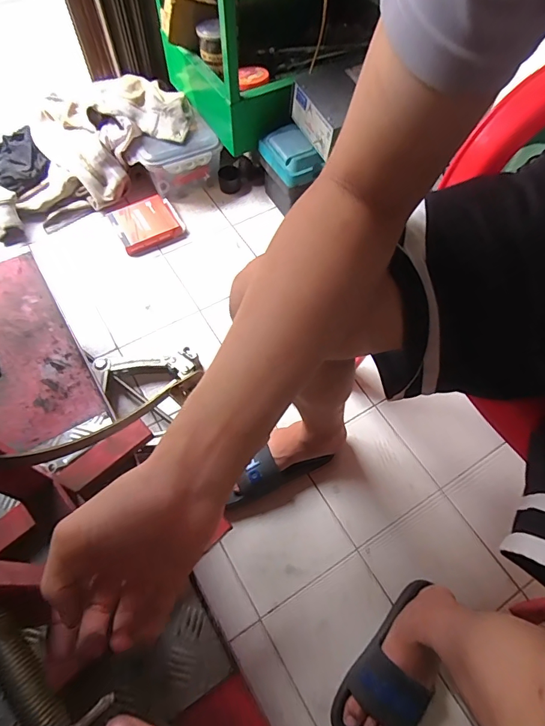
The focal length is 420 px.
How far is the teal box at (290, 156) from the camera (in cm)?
97.1
